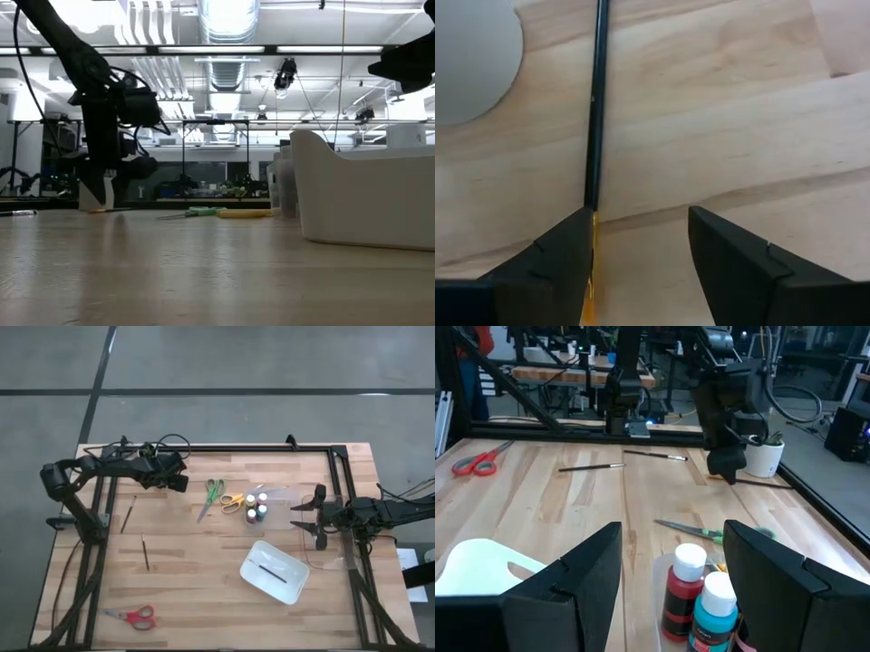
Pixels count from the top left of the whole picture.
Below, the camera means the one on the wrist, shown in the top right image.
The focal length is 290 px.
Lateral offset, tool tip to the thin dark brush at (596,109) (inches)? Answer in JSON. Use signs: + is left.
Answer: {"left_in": 0.8}
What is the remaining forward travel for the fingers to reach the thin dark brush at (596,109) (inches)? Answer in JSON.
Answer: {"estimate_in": 1.6}
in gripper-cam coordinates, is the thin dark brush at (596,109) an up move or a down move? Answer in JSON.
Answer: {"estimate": "up"}
